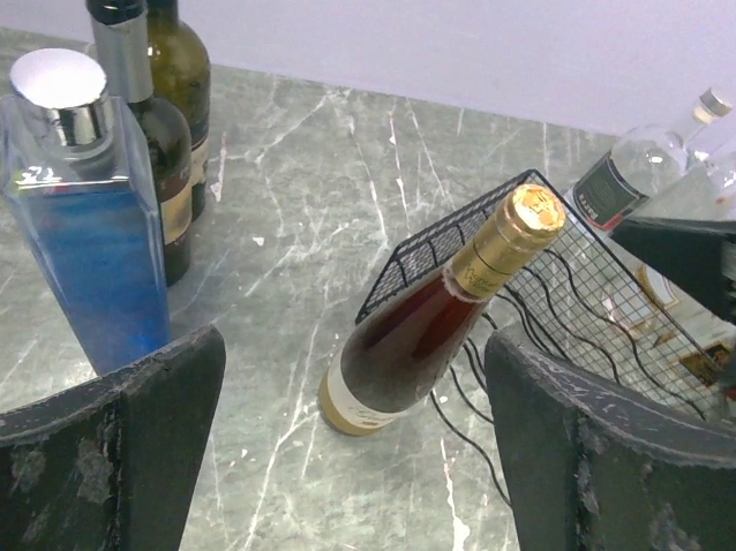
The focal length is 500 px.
> Which direction, left or right as seen in the image, should the gold foil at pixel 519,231 be nudged to get it farther from the wine bottle at pixel 179,55?
Right.
> If a portrait-mode effect kept the foreground crisp and blurred the background, which of the gold foil or the wine bottle at pixel 179,55 would end up blurrier?
The wine bottle.
> In this photo, which way should my eyes move to go from the round silver cap at pixel 57,78 to the gold foil, right or left?
Right.
> If you convert top-origin pixel y to y-up coordinates using y' = height - y, which has the larger y', the wine bottle at pixel 179,55 or the gold foil?
The wine bottle.
> Using a camera frame where z increases straight out from the lens, is the z value of the gold foil smaller than that of the wine bottle at pixel 179,55?
Yes.
